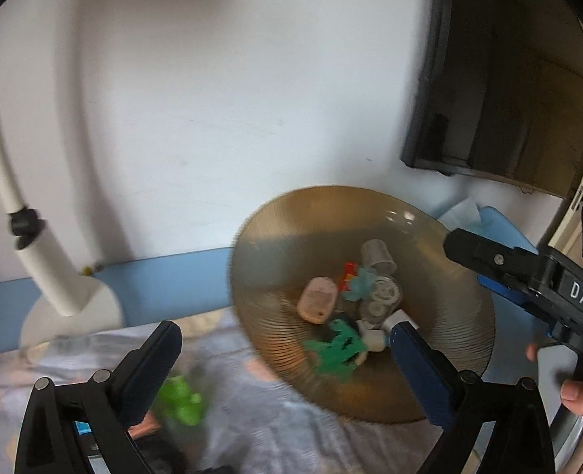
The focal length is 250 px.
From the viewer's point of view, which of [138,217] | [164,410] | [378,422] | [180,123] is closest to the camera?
[378,422]

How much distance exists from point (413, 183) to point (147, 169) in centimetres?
36.1

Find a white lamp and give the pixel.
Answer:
(55, 272)

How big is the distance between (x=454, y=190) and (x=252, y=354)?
430mm

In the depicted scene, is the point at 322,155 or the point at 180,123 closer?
the point at 180,123

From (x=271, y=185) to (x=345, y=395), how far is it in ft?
0.767

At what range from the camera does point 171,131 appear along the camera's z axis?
0.206m

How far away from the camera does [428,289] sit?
0.922 feet

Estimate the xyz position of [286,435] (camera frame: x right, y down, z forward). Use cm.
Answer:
(-0.3, 16.0, 15.6)

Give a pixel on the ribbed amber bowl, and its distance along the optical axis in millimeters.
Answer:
[441,305], 259 millimeters

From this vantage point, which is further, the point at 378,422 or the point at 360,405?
the point at 360,405

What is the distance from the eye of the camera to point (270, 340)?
0.609 feet

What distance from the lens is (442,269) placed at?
0.282m

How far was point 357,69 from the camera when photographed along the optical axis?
0.218m

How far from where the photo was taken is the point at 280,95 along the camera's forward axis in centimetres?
21.9

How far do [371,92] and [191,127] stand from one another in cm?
19.7

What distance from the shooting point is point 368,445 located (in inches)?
5.90

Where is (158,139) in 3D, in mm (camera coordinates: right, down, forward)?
(-128, -97, 205)

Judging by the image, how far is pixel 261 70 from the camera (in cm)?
19.7
